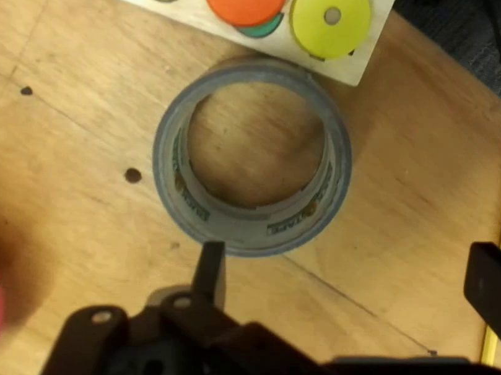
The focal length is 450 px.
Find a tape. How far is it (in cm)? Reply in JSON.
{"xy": [264, 230], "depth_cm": 23.2}
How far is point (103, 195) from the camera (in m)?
0.263
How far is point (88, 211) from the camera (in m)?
0.267
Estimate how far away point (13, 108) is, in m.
0.246
